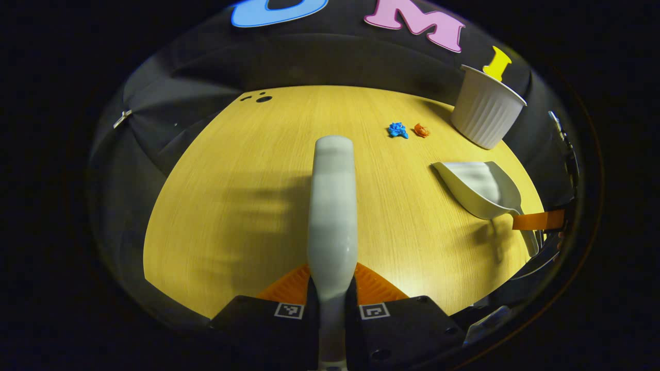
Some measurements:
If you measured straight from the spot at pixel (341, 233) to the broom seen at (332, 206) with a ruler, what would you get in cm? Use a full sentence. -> distance from the spot at pixel (341, 233) to the broom seen at (332, 206) is roughly 2.2 cm
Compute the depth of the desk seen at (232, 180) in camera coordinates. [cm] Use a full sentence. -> The camera is separated from the desk seen at (232, 180) by 23.9 cm.
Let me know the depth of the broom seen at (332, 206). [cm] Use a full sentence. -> From the viewpoint of this photo, the broom seen at (332, 206) is 11.2 cm away.
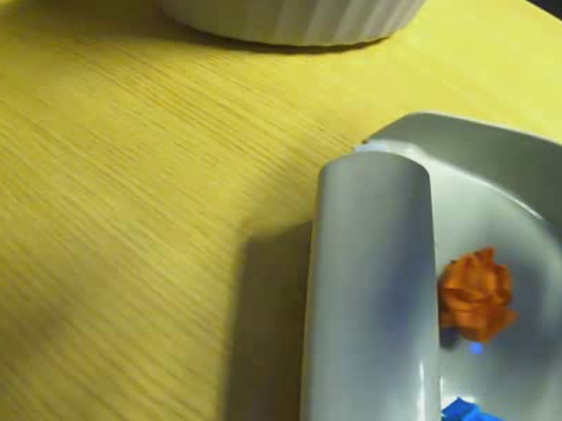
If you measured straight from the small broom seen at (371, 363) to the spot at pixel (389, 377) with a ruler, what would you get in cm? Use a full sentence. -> distance from the small broom seen at (371, 363) to the spot at pixel (389, 377) is roughly 0.6 cm
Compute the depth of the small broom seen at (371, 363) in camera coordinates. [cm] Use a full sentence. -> The camera is separated from the small broom seen at (371, 363) by 10.5 cm.
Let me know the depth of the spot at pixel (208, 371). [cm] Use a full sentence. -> From the viewpoint of this photo, the spot at pixel (208, 371) is 15.1 cm away.
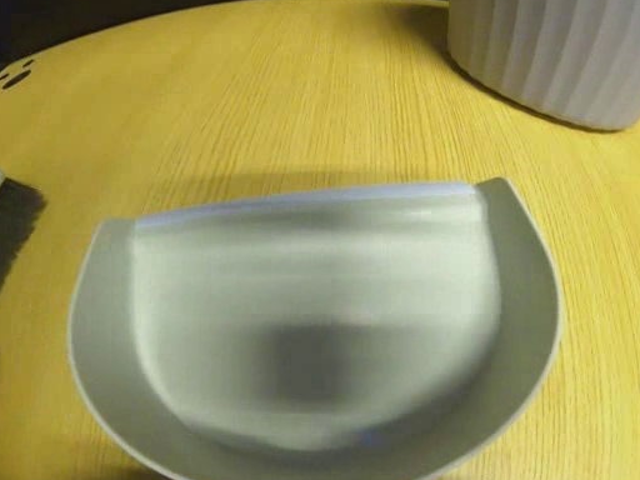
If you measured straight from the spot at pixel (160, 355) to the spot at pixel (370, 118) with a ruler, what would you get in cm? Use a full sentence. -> distance from the spot at pixel (160, 355) to the spot at pixel (370, 118) is roughly 22.2 cm
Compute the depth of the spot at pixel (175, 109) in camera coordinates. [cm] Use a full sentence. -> The camera is separated from the spot at pixel (175, 109) by 30.2 cm.
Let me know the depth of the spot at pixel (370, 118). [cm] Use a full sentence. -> From the viewpoint of this photo, the spot at pixel (370, 118) is 27.4 cm away.
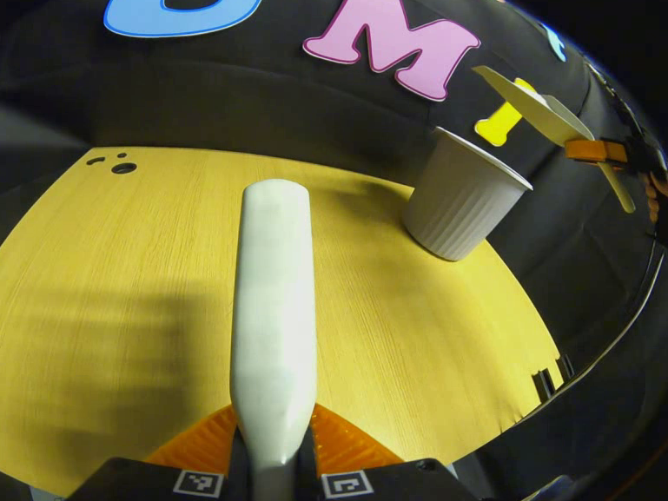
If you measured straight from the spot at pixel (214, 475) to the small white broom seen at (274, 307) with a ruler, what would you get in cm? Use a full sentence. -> distance from the spot at pixel (214, 475) to the small white broom seen at (274, 307) is roughly 7.8 cm
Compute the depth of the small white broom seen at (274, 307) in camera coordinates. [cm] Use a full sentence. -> The camera is separated from the small white broom seen at (274, 307) by 11.0 cm.
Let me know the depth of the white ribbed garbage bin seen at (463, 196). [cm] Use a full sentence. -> From the viewpoint of this photo, the white ribbed garbage bin seen at (463, 196) is 44.9 cm away.
